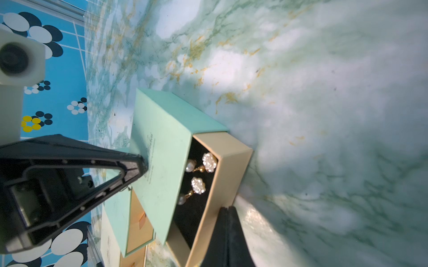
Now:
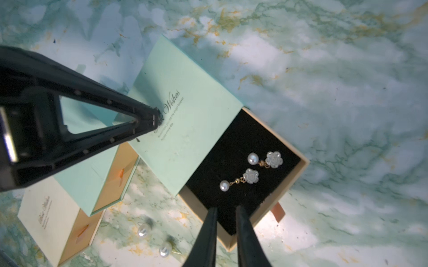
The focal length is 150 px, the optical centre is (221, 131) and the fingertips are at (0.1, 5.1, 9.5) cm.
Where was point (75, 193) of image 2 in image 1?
[117, 235]
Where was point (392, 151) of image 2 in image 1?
out of view
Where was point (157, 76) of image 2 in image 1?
[140, 125]
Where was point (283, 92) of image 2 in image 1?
[260, 101]
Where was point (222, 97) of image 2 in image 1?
[177, 130]
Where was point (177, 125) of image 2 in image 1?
[155, 167]
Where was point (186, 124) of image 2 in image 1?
[160, 166]
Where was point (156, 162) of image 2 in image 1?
[148, 206]
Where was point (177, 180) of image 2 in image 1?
[162, 225]
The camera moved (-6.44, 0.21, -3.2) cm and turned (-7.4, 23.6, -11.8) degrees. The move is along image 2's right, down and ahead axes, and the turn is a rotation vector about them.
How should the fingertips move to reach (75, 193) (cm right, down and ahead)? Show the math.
In image 1: (117, 235)
Lens distortion: small
Corrected for the turn = (117, 235) rotated by (7.4, -23.6, 11.8) degrees = (-34, 216)
Parallax in x = -34 − 75 = -109 px
Pixels from centre = -34 − 221 = -255 px
Depth = (focal length × move right − pixels from centre × move ahead) / parallax = (150 × (-6.44) − (-255) × (-3.2)) / (-109) = (-966 − 816) / (-109) = -1782 / (-109) = 16.3 cm
Right of the camera ≈ -16.1 cm
Down from the camera ≈ 6.4 cm
From the fingertips = (right, down, depth) − fingertips = (-16.1, 6.4, 16.3) − (0.1, 5.1, 9.5) = (-16.2, 1.3, 6.8) cm
Between the fingers? no
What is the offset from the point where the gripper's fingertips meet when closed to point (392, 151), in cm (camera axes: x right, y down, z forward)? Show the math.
In image 1: out of view, so can't triangulate
Depth ≈ 11.0 cm
Right of the camera = (x − centre x) × depth / focal length = (392 − 221) × 11.0 / 150 = 12.5 cm
Down from the camera = (y − centre y) × depth / focal length = (151 − 131) × 11.0 / 150 = 1.5 cm
From the fingertips = (right, down, depth) − fingertips = (12.5, 1.5, 11.0) − (0.1, 5.1, 9.5) = (12.4, -3.6, 1.5) cm
Between the fingers? no
